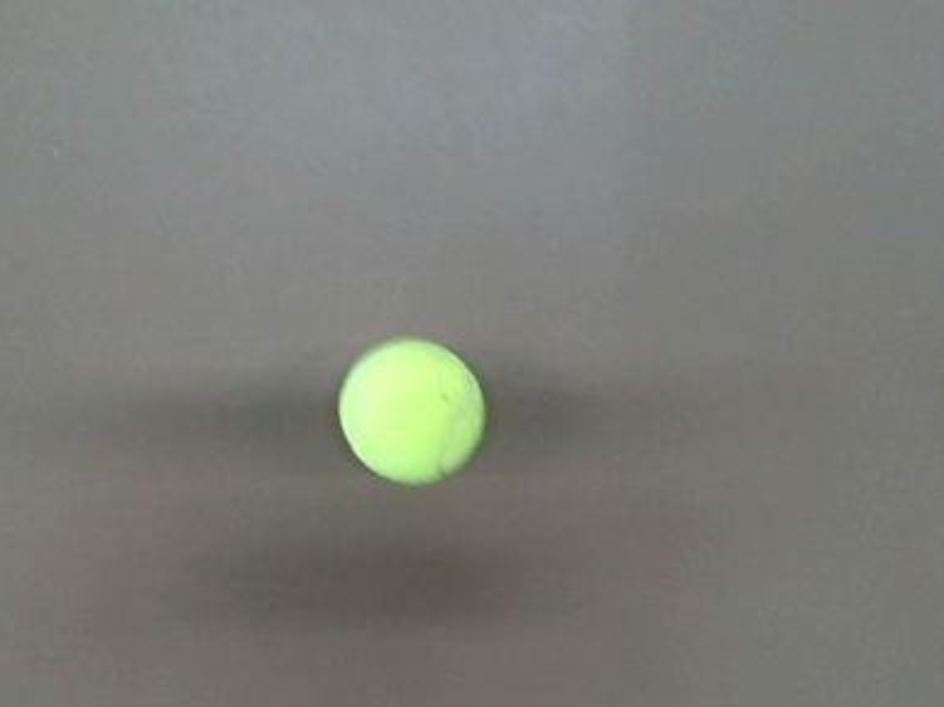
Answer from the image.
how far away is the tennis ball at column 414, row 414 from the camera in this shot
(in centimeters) Around 41.5 cm
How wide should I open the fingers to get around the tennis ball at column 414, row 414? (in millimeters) Around 66 mm
